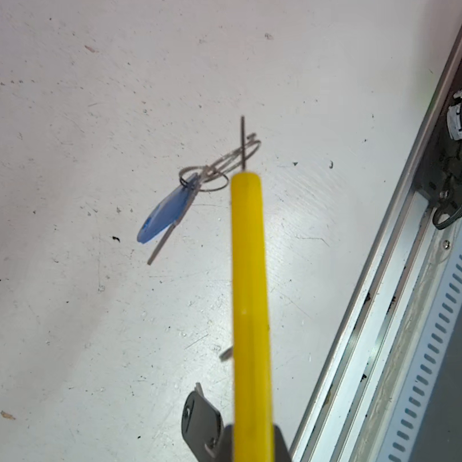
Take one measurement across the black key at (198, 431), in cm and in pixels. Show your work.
Actual span: about 3.7 cm
Endpoints: (183, 439), (223, 420)
Span in the image = sqrt((223 - 183)^2 + (439 - 420)^2) = 44 px
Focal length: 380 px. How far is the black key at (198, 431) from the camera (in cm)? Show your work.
Distance from the camera = focal length * actual span / span in the image = 380 * 3.7 / 44 = 32.0 cm
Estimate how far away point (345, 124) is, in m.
0.374
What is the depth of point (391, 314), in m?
0.386
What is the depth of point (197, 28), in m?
0.320
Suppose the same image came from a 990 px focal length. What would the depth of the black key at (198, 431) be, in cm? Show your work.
Distance from the camera = focal length * actual span / span in the image = 990 * 3.7 / 44 = 83.2 cm
